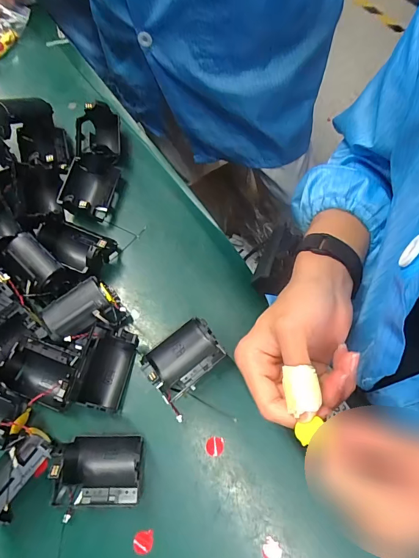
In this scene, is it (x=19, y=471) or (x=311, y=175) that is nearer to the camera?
(x=19, y=471)

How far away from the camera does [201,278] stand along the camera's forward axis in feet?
1.318

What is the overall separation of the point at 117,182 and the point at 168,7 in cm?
24.7

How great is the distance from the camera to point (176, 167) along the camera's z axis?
99.1cm

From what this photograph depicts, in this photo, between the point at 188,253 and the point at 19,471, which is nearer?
the point at 19,471

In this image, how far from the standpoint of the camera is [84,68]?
19.86 inches

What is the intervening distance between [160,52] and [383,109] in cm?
36.2

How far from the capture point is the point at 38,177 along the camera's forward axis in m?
0.420

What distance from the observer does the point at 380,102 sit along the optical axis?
323mm

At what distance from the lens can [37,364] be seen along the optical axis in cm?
34.7

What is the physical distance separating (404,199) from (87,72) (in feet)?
1.507

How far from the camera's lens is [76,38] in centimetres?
77.9

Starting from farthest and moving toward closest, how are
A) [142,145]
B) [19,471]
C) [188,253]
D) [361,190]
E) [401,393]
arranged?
[142,145] → [188,253] → [361,190] → [401,393] → [19,471]

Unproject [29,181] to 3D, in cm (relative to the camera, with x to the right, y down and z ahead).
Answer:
(-20.9, -11.4, 41.2)

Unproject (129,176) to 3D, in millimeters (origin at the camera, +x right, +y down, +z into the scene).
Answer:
(-100, -128, 443)

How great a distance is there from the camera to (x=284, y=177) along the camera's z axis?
2.219 feet

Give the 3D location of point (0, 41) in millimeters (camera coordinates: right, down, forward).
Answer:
(-306, -349, 519)

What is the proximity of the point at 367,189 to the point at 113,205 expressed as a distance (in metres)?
0.282

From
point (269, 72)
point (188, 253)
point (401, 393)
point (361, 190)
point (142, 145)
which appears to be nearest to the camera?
point (401, 393)

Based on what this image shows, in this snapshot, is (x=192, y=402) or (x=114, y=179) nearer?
(x=192, y=402)

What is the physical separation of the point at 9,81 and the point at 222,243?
40.7cm

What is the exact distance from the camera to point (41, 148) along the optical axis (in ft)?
1.493

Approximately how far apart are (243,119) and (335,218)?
1.019 ft
